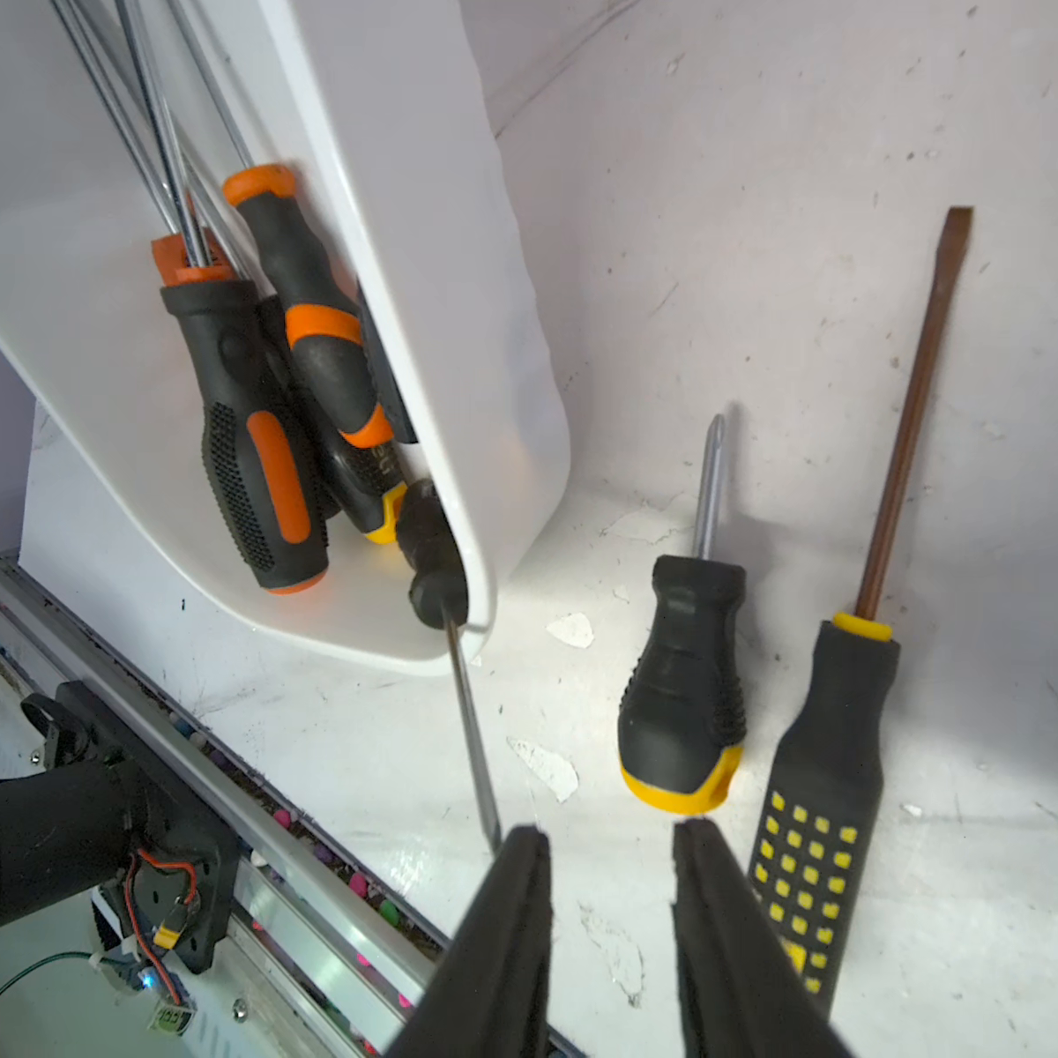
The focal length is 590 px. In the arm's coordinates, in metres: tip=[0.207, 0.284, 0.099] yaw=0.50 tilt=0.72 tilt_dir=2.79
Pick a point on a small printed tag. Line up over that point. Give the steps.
Small printed tag: pixel (169, 1018)
Spot straight below the gripper: (728, 757)
Error right in the image ≈ -0.283 m
Error up in the image ≈ -0.163 m
Image right, in the arm's axes = (cos(yaw), sin(yaw)) = (cos(0.50), sin(0.50)) = (0.878, 0.479)
Image up, in the arm's axes = (-sin(yaw), cos(yaw)) = (-0.479, 0.878)
Move = error right · image right + error up · image up = -0.283 · (0.878, 0.479) + (-0.163) · (-0.479, 0.878) = (-0.170, -0.279) m
New position = tip + move = (0.207, 0.284) + (-0.170, -0.279) = (0.037, 0.005) m
Distance to move = √((-0.170)² + (-0.279)²) = 0.327 m
Lined up before the move (within 0.02 m)? 0.327 ≥ 0.02, so no
